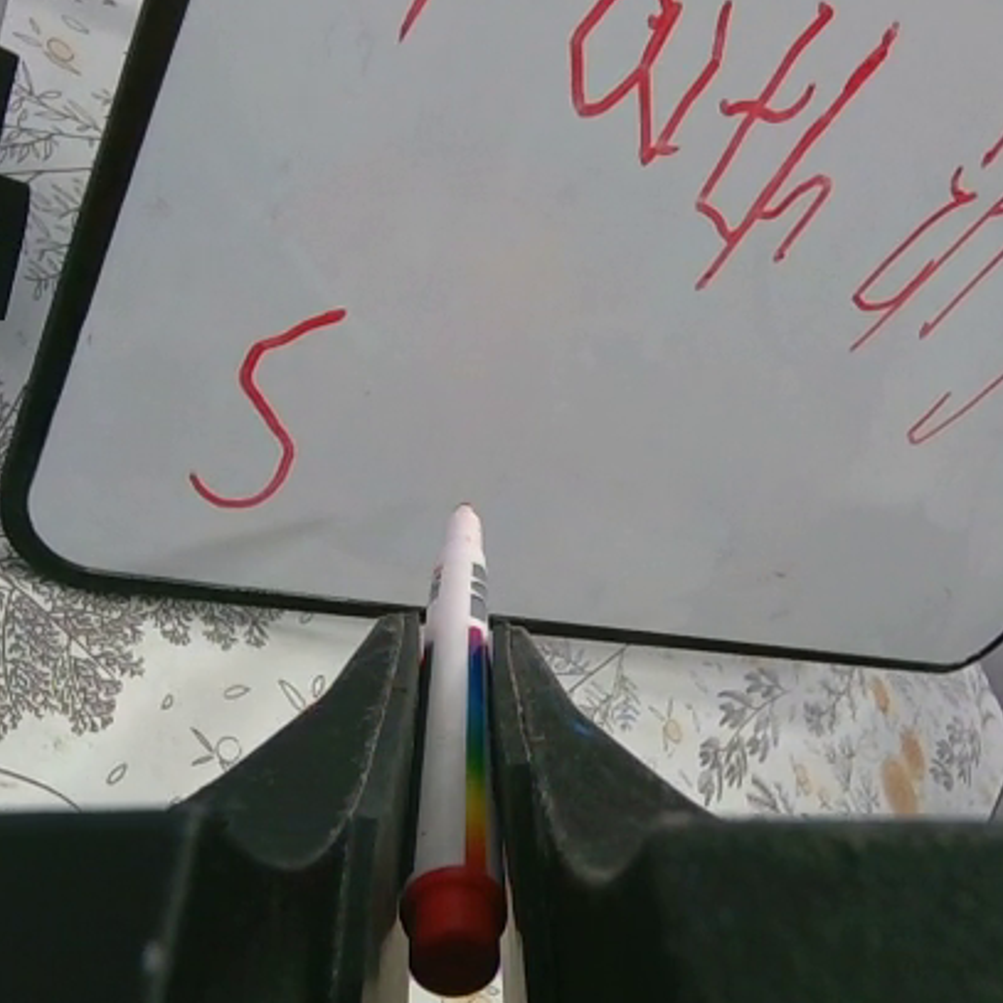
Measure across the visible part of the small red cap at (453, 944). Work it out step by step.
Physical size ≈ 1.1 cm
Edges: (453, 868), (453, 994)
Apparent size = 994 - 868 = 126 px
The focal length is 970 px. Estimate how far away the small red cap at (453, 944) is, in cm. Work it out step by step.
Distance from the camera = focal length * physical size / apparent size = 970 * 1.1 / 126 = 8.5 cm
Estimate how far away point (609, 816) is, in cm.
7.5
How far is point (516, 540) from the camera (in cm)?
27.2
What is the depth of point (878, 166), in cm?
22.9
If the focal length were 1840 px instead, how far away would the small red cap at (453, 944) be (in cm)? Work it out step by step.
Distance from the camera = focal length * physical size / apparent size = 1840 * 1.1 / 126 = 16.1 cm
